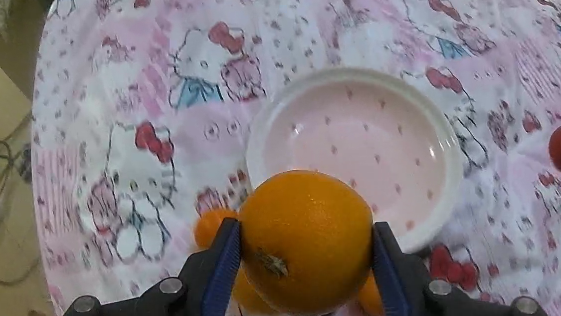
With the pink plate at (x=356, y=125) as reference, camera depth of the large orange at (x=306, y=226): closer.
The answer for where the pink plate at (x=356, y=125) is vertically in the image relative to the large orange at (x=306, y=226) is up.
